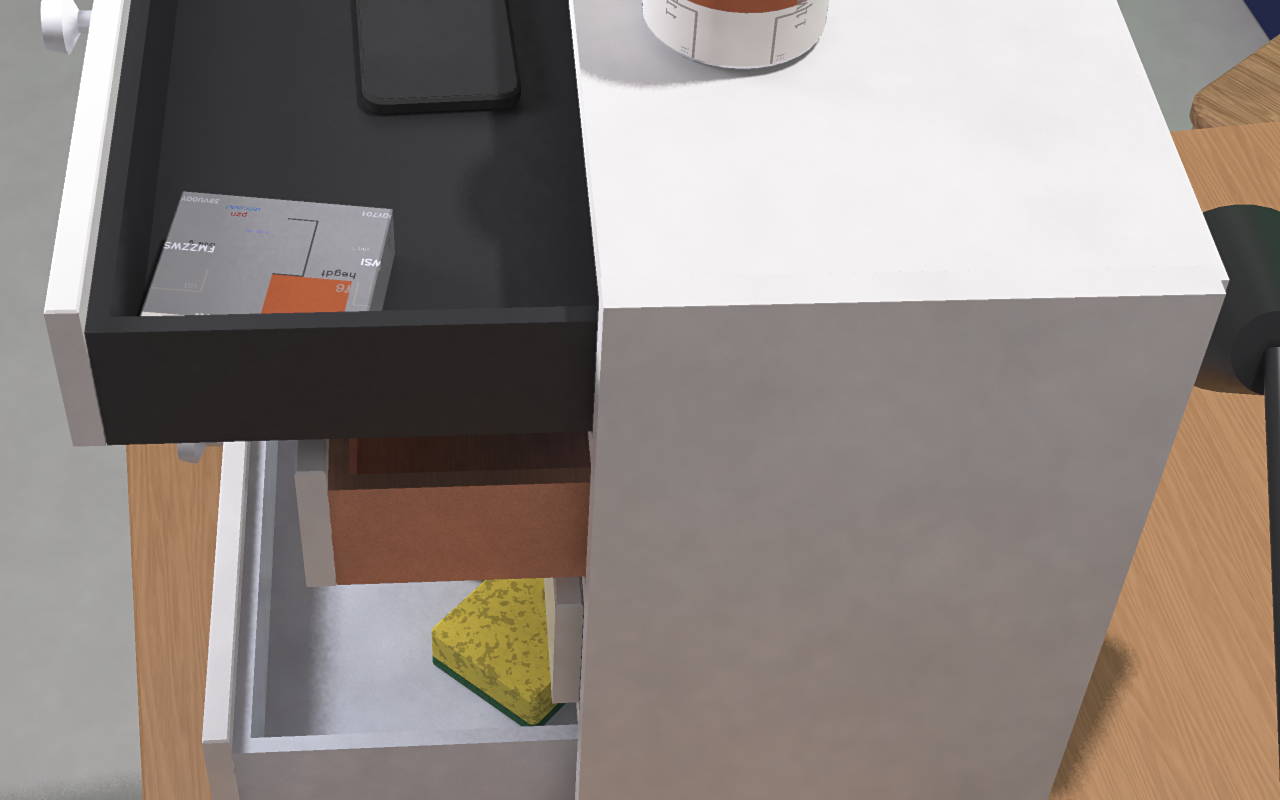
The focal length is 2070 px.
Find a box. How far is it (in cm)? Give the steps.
Position in the image: (271, 257)
Opposite edges: (161, 254), (394, 254)
Apparent span = 394 − 161 = 233 px
Physical span ≈ 9.1 cm
Distance from the camera = focal length × physical span / apparent span = 2070 × 9.1 / 233 = 80.8 cm
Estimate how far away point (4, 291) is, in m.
2.69
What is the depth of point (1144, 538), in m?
1.26
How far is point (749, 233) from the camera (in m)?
0.75
